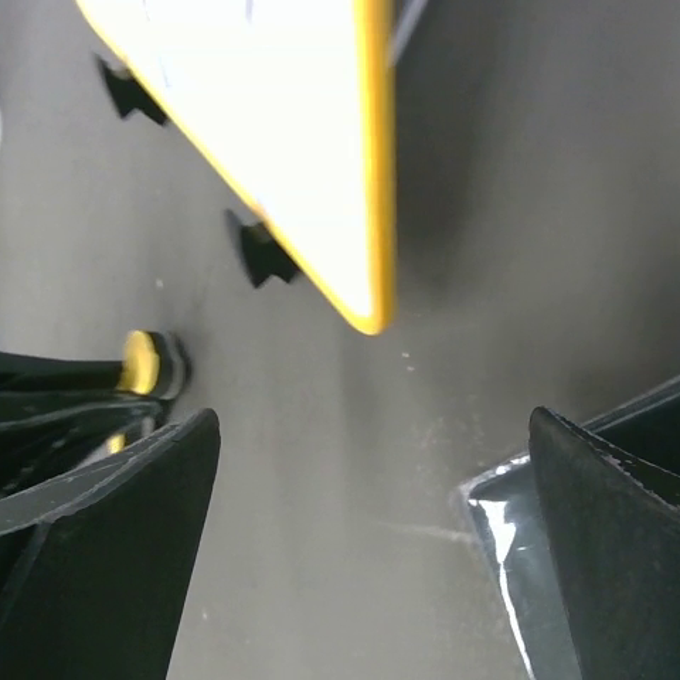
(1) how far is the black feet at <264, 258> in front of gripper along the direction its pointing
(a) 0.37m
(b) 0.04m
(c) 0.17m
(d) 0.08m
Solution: d
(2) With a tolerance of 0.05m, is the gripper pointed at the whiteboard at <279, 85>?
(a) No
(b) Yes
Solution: a
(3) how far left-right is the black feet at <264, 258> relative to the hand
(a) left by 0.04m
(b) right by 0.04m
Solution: a
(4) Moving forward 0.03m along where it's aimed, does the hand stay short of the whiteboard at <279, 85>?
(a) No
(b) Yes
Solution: b
